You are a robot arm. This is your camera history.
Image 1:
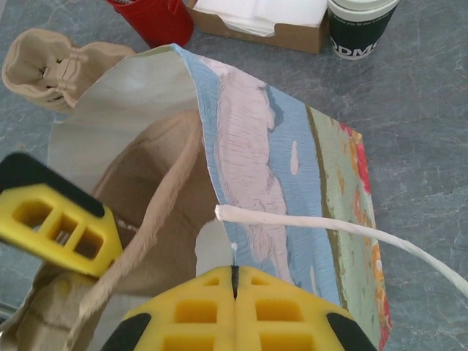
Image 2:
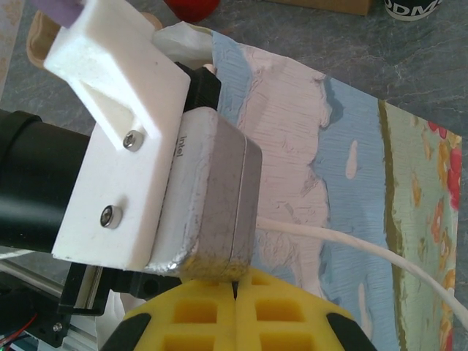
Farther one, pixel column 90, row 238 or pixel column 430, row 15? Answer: Pixel column 430, row 15.
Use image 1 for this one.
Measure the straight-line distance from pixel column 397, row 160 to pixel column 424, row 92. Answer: 9.9 cm.
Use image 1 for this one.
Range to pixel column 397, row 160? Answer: 36.4 cm.
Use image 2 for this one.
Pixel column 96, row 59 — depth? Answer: 6.4 cm.
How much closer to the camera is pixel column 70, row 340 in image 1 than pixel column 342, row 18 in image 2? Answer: 27.9 cm.
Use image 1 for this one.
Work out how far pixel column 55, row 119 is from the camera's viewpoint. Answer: 53.3 cm.
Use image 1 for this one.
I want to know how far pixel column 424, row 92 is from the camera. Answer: 37.1 cm.
